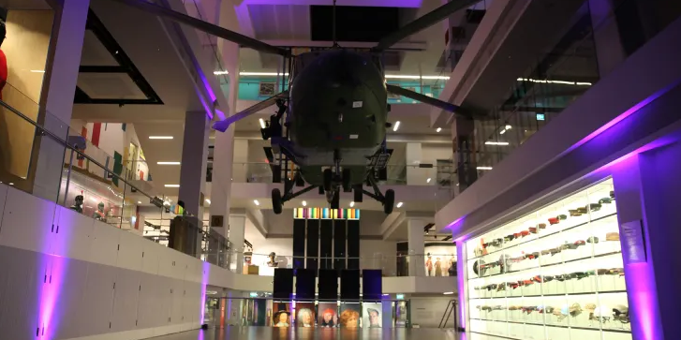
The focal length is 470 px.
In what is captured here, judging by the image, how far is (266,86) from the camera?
19.9 m

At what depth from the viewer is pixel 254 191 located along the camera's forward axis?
19342 millimetres

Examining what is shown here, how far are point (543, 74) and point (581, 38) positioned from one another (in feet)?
4.43

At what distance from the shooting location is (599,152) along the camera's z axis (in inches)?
237

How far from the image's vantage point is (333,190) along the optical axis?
7.68 meters

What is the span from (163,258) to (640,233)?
7573 millimetres

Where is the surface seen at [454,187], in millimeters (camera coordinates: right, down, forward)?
(3053, 477, 12567)

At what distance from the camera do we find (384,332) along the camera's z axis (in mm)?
12047

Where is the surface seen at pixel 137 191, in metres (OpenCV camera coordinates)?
(-3.27, 0.35, 7.47)

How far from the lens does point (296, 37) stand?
20.0m

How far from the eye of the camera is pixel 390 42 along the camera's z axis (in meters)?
6.37

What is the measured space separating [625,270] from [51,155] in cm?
685

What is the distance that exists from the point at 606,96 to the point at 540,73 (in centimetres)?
280

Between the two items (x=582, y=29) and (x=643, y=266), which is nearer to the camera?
(x=643, y=266)

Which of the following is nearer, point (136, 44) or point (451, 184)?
point (136, 44)

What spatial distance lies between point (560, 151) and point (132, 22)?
25.7 feet

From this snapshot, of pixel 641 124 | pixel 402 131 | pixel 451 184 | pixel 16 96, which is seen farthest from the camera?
pixel 402 131

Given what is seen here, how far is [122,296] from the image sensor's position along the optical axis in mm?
6835

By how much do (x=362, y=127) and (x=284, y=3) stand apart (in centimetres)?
1191

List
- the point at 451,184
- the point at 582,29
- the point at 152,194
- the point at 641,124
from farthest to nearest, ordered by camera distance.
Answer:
the point at 451,184, the point at 152,194, the point at 582,29, the point at 641,124

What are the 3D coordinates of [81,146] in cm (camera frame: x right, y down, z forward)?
(-324, -29, 582)

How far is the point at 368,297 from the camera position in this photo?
15.7m

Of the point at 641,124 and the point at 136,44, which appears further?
the point at 136,44
